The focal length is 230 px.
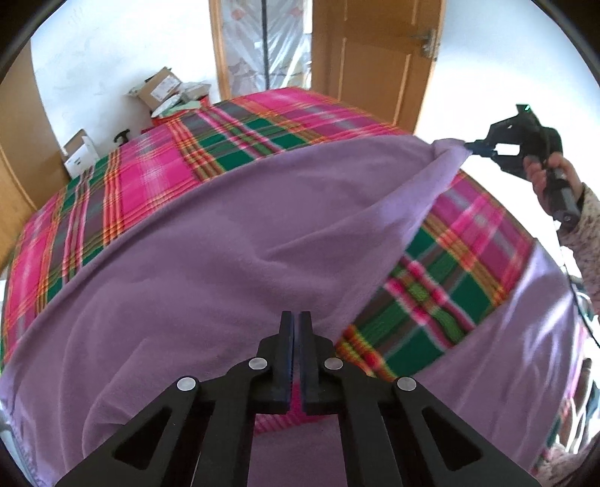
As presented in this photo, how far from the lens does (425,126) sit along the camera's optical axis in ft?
3.331

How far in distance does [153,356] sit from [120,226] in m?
0.153

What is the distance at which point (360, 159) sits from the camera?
0.780 feet

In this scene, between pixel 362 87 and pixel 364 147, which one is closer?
pixel 364 147

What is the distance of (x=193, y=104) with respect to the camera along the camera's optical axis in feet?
2.524

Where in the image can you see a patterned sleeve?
(585, 224)

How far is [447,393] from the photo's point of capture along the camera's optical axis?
0.098 meters

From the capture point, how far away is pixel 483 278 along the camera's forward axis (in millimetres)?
155

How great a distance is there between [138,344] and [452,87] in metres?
1.485

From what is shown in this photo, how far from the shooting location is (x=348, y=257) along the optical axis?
160 mm

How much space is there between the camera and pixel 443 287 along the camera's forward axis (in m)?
0.152

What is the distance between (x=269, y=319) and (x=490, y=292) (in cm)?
18.3

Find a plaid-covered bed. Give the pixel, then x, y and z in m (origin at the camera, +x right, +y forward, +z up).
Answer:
[150,176], at (-0.186, 0.233, 0.101)

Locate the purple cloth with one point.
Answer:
[210,262]

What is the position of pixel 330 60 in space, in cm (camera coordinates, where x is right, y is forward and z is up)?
(22.0, 119.6, 140.2)

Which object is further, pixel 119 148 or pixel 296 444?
pixel 119 148

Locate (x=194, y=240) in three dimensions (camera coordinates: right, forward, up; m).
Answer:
(-0.081, 0.166, 0.013)

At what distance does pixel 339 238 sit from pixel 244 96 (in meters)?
0.419

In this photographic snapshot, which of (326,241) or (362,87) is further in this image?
(362,87)

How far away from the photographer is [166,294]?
0.139 metres
